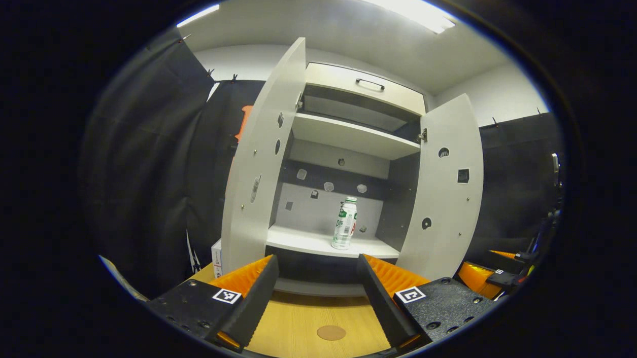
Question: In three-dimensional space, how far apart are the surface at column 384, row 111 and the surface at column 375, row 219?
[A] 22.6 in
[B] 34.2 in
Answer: A

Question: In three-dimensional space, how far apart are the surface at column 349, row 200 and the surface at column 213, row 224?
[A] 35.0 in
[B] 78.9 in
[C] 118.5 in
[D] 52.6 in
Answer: A

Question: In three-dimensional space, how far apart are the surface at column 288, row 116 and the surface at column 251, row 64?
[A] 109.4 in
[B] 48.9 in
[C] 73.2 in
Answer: B

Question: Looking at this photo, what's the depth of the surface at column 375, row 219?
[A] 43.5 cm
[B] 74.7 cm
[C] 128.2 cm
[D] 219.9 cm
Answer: B

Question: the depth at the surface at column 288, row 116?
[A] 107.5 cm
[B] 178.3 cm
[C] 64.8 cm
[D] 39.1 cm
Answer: D

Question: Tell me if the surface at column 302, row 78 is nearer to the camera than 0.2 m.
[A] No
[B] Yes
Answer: A

